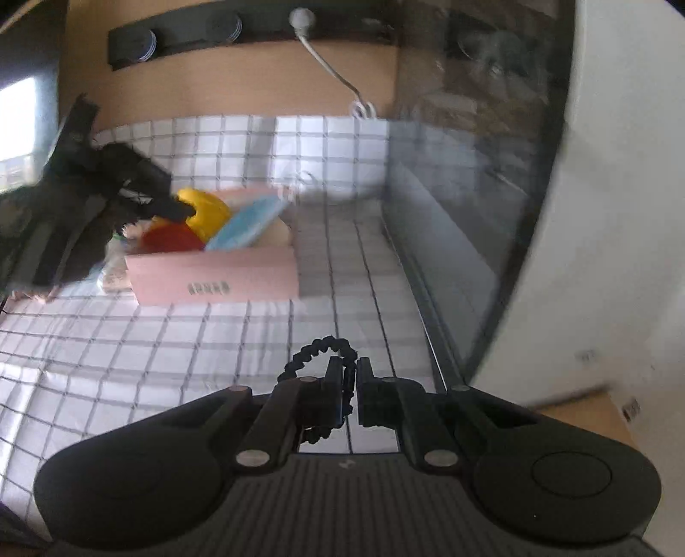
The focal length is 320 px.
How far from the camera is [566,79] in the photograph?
11.4 centimetres

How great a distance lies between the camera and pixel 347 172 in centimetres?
48.7

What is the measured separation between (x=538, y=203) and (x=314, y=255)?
11.43 inches

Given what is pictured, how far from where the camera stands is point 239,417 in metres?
0.07

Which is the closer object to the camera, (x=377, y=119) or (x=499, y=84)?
(x=499, y=84)

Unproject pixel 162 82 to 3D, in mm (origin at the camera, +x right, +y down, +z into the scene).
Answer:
(-319, -363, 388)

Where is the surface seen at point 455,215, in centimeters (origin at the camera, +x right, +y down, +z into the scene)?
(9.8, -7.3, 27.9)

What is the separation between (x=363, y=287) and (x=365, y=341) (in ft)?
0.27

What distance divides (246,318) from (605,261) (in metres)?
0.31

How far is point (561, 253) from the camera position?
0.532 feet

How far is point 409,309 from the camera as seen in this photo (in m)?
0.34

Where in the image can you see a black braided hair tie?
(319, 347)

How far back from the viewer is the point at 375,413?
3.77 inches

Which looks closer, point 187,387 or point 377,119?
point 187,387

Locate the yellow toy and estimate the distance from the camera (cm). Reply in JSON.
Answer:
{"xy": [206, 210], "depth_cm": 37.9}

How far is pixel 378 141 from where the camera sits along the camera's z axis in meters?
0.45

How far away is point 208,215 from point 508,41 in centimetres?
38.3

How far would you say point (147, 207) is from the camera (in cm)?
25.4

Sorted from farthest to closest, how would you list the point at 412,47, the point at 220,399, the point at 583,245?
the point at 412,47 > the point at 583,245 > the point at 220,399
